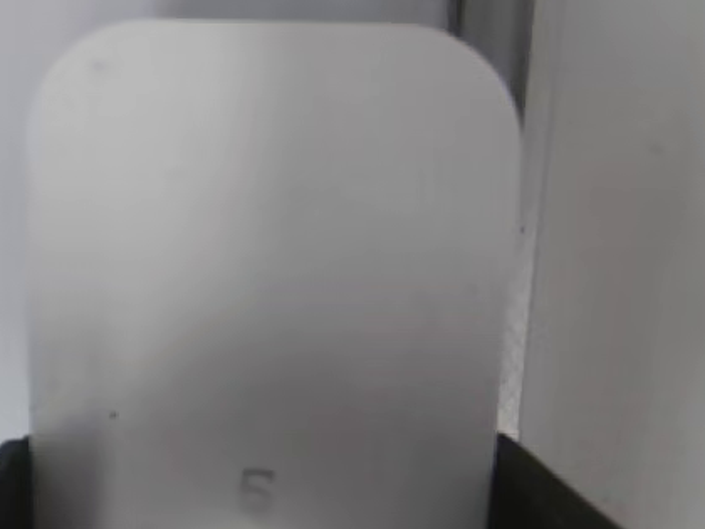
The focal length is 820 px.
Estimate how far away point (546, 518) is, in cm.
9.3
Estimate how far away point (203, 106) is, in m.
0.099
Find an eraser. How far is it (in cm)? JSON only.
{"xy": [266, 400], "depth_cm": 10.3}
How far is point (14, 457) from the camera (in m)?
0.108
